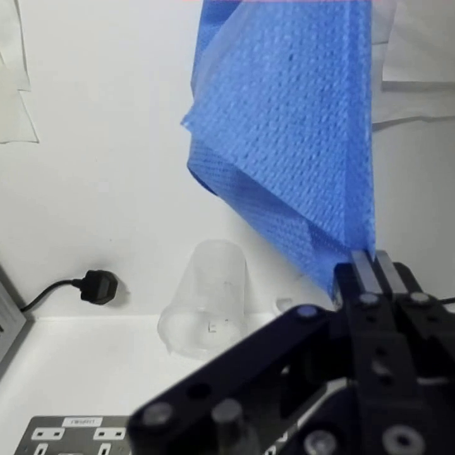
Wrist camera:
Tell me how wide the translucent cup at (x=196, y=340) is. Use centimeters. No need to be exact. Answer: 9 centimeters
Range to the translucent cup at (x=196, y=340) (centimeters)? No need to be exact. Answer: 54 centimeters
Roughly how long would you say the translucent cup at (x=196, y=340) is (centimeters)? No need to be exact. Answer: 15 centimeters
